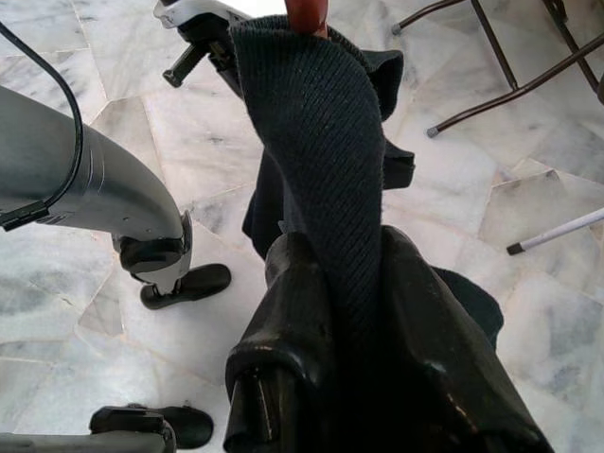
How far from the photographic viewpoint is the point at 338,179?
0.07m

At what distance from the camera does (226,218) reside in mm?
915

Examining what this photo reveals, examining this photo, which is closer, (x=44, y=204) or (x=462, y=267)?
(x=44, y=204)

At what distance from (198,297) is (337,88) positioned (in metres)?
0.81

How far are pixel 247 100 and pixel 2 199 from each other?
0.26 metres

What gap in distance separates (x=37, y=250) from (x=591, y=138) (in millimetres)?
1498

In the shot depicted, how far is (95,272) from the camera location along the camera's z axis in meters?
0.84

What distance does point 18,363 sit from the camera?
2.509 ft

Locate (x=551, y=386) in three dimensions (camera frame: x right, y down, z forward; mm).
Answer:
(556, 357, 850)

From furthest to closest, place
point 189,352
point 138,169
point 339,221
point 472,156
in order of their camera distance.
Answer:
point 472,156
point 189,352
point 138,169
point 339,221

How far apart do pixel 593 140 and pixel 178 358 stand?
1.27 m

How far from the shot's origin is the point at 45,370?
0.76m

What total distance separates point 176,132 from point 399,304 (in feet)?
3.38

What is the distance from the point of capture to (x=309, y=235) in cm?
7.4

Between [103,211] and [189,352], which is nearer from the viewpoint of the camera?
[103,211]

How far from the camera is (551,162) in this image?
3.502 ft

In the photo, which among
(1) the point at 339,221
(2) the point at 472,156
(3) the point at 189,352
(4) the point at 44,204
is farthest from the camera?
(2) the point at 472,156

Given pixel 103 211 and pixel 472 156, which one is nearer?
pixel 103 211

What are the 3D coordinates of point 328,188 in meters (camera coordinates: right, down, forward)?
(0.005, -0.007, 0.071)

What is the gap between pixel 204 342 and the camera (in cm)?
80.2

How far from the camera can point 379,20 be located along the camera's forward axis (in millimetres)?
1225

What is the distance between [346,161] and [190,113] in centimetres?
104.4

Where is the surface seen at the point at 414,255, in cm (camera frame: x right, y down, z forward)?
(2.2, 0.6, 7.4)
